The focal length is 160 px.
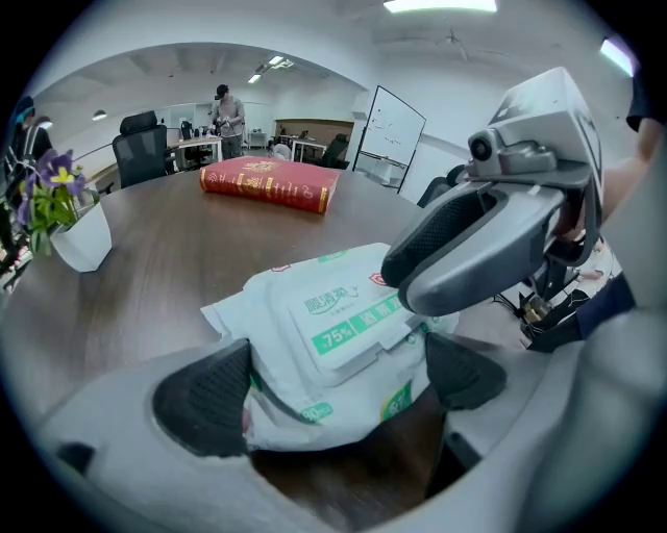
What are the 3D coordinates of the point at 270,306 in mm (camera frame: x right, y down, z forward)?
(-45, 28, 96)

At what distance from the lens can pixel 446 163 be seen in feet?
6.834

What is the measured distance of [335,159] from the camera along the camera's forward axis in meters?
2.943

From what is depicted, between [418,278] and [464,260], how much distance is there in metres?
0.028

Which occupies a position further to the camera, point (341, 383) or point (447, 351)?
point (341, 383)

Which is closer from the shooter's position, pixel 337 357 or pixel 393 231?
pixel 337 357

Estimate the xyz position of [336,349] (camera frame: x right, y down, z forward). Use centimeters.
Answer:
(-0.2, 4.8, 8.3)

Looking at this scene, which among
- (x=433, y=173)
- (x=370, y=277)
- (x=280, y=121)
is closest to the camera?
(x=370, y=277)

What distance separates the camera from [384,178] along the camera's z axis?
2505 mm

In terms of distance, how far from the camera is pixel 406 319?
104 mm

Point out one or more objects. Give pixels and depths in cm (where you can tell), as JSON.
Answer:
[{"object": "pack", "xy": [301, 416]}, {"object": "lid", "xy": [350, 319], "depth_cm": 9.8}]

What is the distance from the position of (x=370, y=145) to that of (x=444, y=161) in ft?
4.467

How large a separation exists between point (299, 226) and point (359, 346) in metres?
0.194

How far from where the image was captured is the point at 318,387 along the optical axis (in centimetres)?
6.9

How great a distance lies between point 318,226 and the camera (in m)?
0.244

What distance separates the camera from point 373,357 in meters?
0.083

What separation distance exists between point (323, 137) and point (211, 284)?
4710 mm

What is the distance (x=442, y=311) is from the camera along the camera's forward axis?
0.083 m
